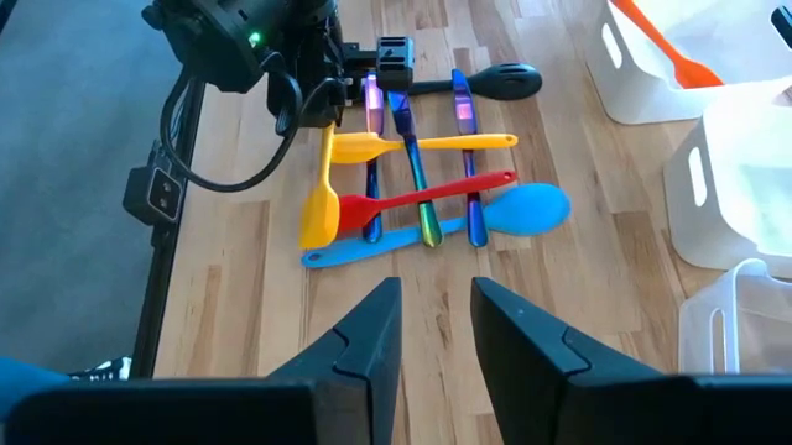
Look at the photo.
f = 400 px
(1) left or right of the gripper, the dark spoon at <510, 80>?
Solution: Hmm, right.
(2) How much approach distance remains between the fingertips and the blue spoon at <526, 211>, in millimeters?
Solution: Around 287mm to go.
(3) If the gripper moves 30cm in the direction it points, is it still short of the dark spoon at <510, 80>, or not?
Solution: yes
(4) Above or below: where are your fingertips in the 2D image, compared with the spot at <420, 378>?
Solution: The fingertips appear above the spot at <420, 378> in the 2D image.
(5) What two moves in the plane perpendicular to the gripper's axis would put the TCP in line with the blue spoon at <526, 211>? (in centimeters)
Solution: Move 11.4cm to the right and 7.7cm down.
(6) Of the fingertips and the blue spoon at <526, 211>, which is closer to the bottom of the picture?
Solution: The fingertips are nearer the bottom of the picture than the blue spoon at <526, 211>.
